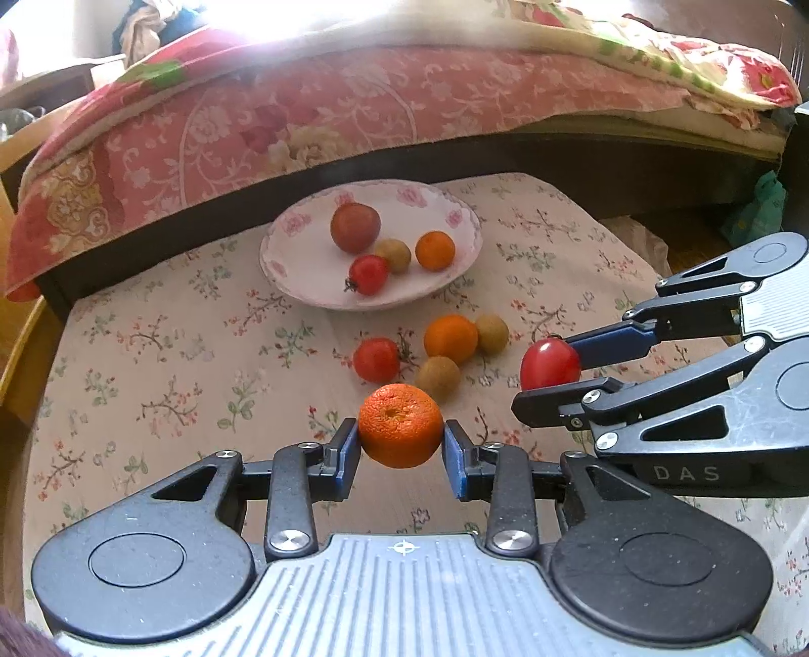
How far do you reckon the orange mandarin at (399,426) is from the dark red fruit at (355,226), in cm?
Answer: 20.7 cm
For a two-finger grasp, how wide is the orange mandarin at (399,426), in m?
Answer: 0.033 m
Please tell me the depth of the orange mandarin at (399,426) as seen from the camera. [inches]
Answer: 5.5 in
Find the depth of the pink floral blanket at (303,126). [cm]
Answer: 32.0 cm
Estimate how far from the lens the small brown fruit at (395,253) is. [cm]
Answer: 28.8 cm
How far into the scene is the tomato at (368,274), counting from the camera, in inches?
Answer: 10.6 in
